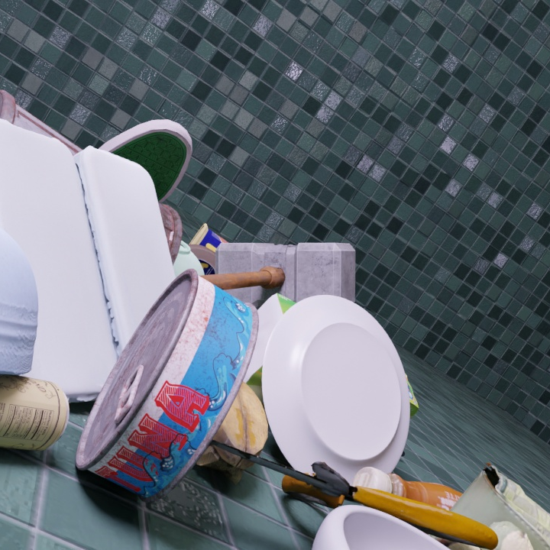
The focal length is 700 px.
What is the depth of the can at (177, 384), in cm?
41.1
